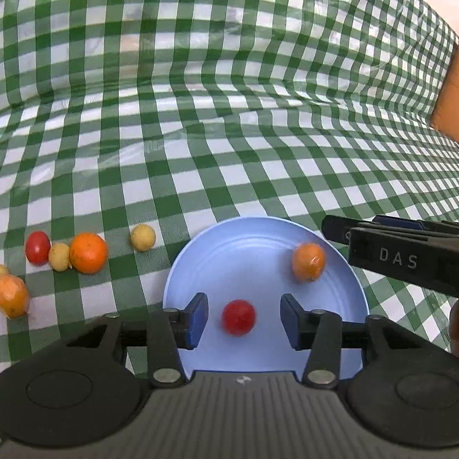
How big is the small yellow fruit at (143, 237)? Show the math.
Real size ≈ 2.7 cm
Opposite edges: (143, 223), (143, 251)
Apparent size = 251 − 223 = 28 px
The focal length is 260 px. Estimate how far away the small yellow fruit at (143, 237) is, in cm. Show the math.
Distance from the camera = focal length × real size ÷ apparent size = 260 × 2.7 ÷ 28 = 25.1 cm
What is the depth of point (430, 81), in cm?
64.9
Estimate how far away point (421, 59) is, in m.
0.569
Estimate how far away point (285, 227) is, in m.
0.283
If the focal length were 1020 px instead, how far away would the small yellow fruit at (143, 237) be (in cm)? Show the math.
Distance from the camera = focal length × real size ÷ apparent size = 1020 × 2.7 ÷ 28 = 98.4 cm
